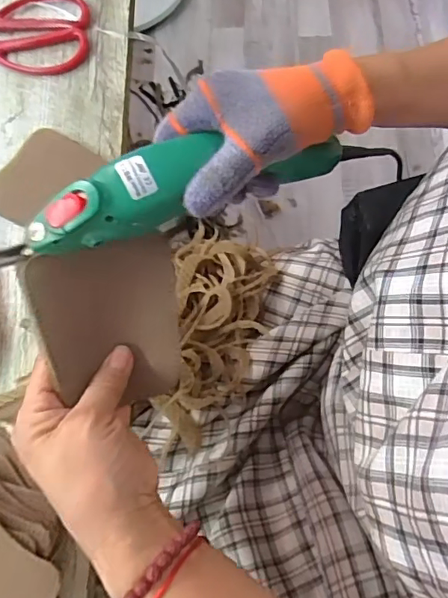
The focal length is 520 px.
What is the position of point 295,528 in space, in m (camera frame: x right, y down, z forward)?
(0.061, 0.177, 0.439)

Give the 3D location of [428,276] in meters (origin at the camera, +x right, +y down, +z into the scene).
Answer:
(0.110, -0.012, 0.265)

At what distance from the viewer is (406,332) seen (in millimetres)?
274

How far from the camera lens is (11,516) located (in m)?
0.404

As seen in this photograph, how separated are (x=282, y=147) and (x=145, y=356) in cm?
16.9

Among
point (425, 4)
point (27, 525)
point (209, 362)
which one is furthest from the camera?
point (425, 4)

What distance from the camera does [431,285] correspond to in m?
0.263

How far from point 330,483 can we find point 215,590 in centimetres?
15.7

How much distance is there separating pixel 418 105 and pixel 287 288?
225 millimetres

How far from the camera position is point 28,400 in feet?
1.126

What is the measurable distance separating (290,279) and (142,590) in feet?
0.917

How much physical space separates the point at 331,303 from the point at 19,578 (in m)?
0.291

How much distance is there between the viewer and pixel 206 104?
30.9cm

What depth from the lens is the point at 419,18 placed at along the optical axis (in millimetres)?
1143

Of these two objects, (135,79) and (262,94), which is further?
(135,79)

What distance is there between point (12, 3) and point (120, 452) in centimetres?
48.8

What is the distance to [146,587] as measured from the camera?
307 mm

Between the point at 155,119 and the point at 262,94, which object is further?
the point at 155,119

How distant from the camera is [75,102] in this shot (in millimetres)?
527

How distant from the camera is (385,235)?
1.094 feet

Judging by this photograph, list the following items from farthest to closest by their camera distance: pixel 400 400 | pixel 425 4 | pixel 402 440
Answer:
pixel 425 4, pixel 400 400, pixel 402 440

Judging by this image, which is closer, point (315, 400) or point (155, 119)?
point (315, 400)

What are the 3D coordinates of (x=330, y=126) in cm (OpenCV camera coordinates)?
(6.9, -11.2, 31.8)
